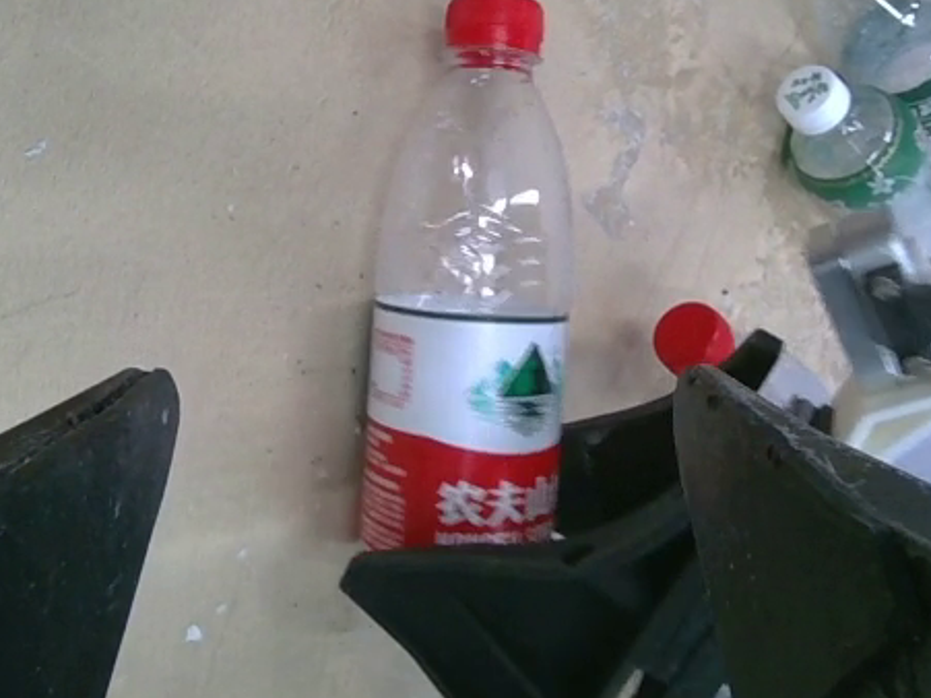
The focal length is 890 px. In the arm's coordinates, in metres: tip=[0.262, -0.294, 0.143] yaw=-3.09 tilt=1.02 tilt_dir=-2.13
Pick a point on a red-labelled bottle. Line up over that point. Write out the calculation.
Red-labelled bottle: at (475, 265)
Spot straight below the gripper: (111, 298)
Offset right in the picture ≈ 0.094 m
Offset up in the picture ≈ 0.007 m
Picture right, in the arm's axes = (cos(yaw), sin(yaw)) = (cos(-3.09), sin(-3.09)) = (-0.999, -0.052)
Picture up, in the arm's axes = (-sin(yaw), cos(yaw)) = (0.052, -0.999)
Move = offset right · picture right + offset up · picture up = 0.094 · (-0.999, -0.052) + 0.007 · (0.052, -0.999) = (-0.094, -0.012) m
Target = tip + move = (0.262, -0.294) + (-0.094, -0.012) = (0.168, -0.306) m
Length of the move = √((-0.094)² + (-0.012)²) = 0.095 m
Already lined up (within 0.02 m)? 0.095 ≥ 0.02, so no
